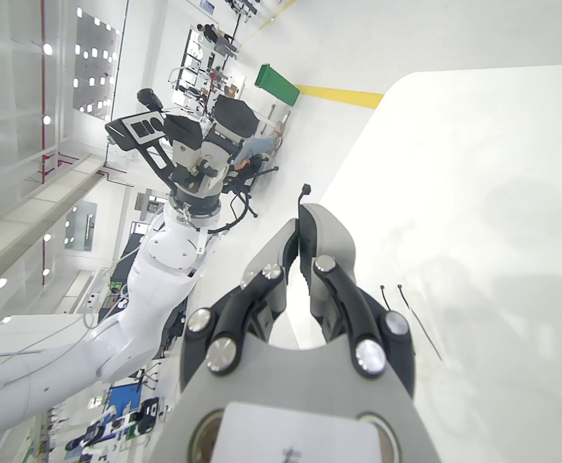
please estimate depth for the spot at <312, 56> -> approximately 233.4cm
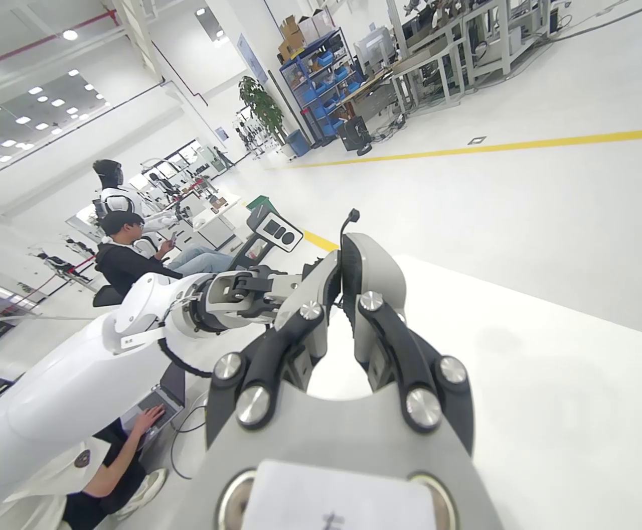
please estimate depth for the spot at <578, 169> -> approximately 137.2cm
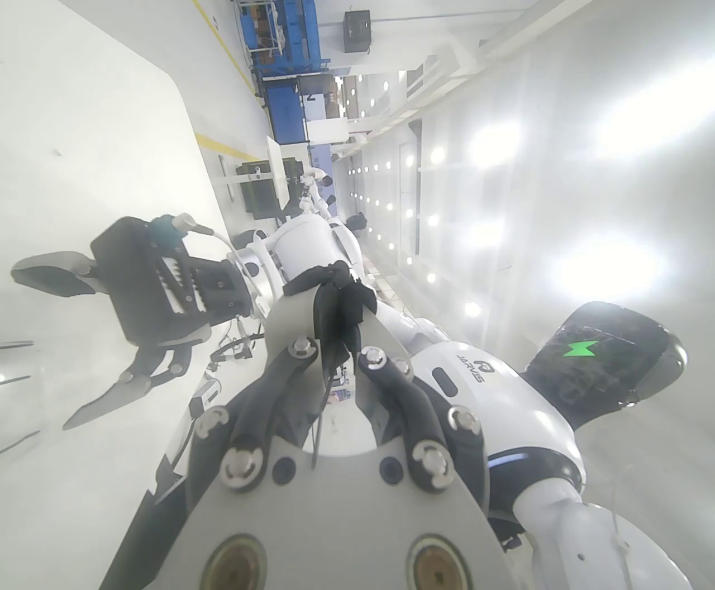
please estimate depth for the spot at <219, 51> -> approximately 316.6cm
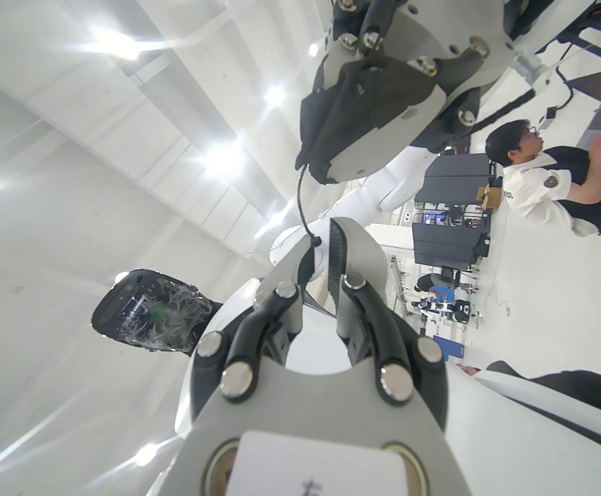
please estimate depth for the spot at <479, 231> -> approximately 398.2cm
